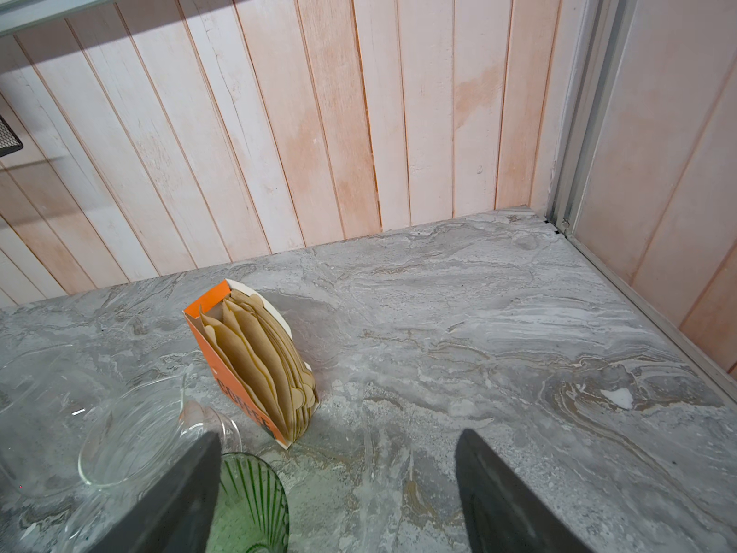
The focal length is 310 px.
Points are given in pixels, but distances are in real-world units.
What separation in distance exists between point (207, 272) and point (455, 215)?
0.448m

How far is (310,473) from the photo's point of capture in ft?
0.896

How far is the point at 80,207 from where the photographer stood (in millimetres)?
468

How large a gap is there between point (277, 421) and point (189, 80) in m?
0.420

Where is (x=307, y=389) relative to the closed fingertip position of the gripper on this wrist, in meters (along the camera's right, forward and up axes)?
(-0.050, 0.201, -0.053)

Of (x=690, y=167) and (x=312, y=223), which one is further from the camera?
(x=312, y=223)

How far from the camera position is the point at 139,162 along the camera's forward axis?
441 millimetres

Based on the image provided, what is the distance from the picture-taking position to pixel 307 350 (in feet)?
1.224

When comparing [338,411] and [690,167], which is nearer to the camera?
[338,411]

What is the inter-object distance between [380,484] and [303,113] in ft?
1.399

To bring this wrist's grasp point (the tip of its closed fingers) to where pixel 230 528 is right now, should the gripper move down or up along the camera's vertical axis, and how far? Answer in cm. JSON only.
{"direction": "down", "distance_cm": 12.3}

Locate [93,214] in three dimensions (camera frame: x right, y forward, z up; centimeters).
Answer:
(-46.7, 47.7, 9.9)

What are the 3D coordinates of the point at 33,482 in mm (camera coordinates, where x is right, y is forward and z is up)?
(-357, 296, -206)

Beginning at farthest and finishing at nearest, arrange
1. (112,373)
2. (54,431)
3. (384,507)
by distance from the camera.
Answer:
(112,373), (54,431), (384,507)

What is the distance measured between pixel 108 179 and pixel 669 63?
0.727 metres

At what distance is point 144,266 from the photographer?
0.541 metres

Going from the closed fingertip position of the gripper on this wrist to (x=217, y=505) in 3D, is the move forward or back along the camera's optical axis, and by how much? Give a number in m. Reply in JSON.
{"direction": "back", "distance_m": 0.023}

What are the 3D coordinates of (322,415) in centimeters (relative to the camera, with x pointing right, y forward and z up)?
(-4.8, 30.9, -13.1)

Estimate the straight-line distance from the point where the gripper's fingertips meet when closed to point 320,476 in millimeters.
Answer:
213

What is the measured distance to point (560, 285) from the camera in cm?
39.5

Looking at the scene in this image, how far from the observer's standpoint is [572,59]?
425 mm

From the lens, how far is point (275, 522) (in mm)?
199

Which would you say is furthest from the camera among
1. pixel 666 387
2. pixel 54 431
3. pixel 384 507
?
pixel 54 431

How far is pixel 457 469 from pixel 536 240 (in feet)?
1.417

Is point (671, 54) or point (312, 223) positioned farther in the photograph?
point (312, 223)

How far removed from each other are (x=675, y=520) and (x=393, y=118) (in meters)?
0.455

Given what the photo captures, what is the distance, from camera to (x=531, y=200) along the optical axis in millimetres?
531
